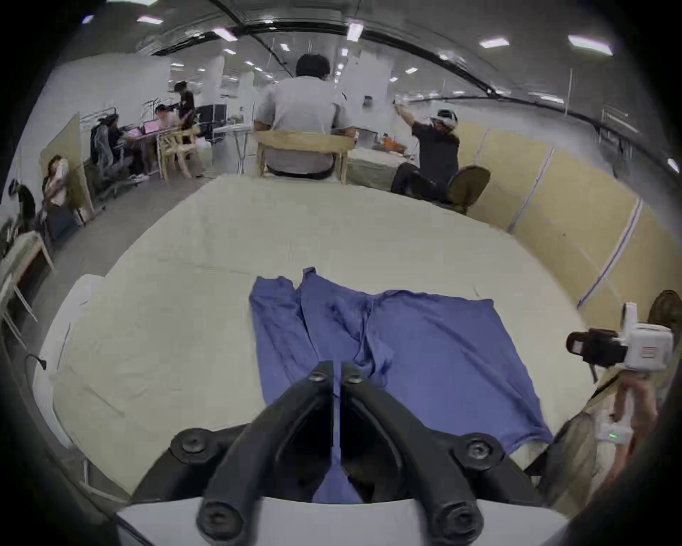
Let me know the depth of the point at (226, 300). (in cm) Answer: 32.6cm.
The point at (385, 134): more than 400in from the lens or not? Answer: No.
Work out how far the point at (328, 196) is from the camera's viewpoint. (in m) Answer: 0.765m.
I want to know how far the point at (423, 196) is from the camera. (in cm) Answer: 150.0cm.
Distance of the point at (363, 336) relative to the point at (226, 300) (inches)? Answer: 9.9in.
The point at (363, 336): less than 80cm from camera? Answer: Yes.
